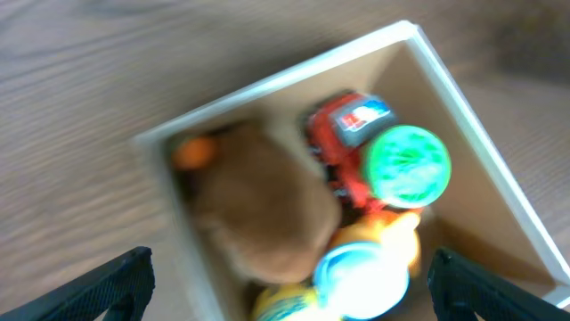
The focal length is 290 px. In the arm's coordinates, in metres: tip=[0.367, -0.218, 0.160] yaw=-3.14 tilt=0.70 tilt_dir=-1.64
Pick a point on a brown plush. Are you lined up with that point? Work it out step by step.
Brown plush: pixel (265, 206)
Spot straight below the gripper: (277, 249)
Error right in the image: about -0.008 m
Error up in the image: about 0.026 m
Image right, in the arm's axes = (cos(yaw), sin(yaw)) = (cos(-3.14), sin(-3.14)) = (-1.000, -0.002)
Image up, in the arm's axes = (-sin(yaw), cos(yaw)) = (0.002, -1.000)
Move = error right * image right + error up * image up = -0.008 * (-1.000, -0.002) + 0.026 * (0.002, -1.000) = (0.008, -0.026) m
Target = tip + move = (0.367, -0.218) + (0.008, -0.026) = (0.375, -0.244) m
Length of the move = sqrt(0.008^2 + (-0.026)^2) = 0.027 m
Lined up (within 0.02 m)? 0.027 >= 0.02, so no
